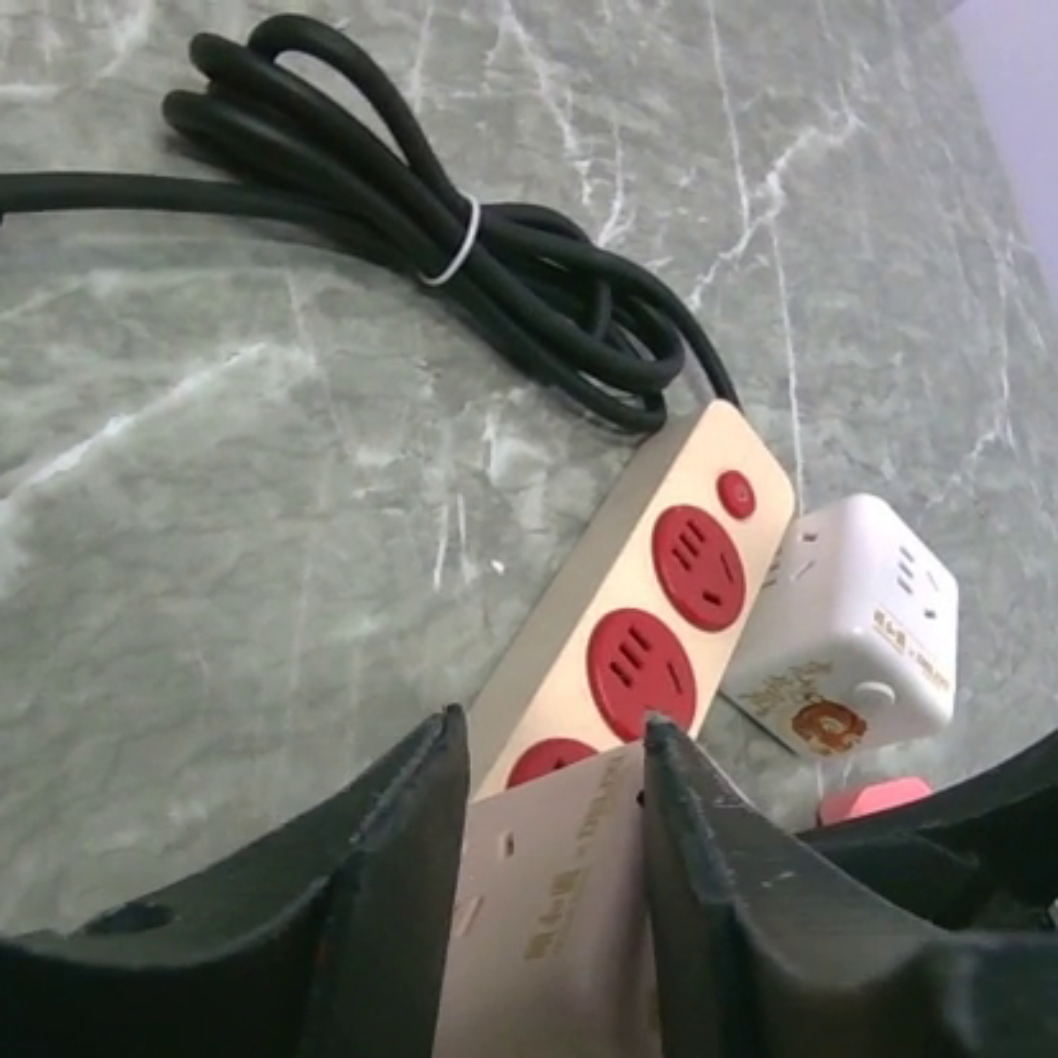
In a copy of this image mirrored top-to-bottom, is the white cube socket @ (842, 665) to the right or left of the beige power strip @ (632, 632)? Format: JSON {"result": "right"}
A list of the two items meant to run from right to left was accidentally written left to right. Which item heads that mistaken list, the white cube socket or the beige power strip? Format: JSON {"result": "the beige power strip"}
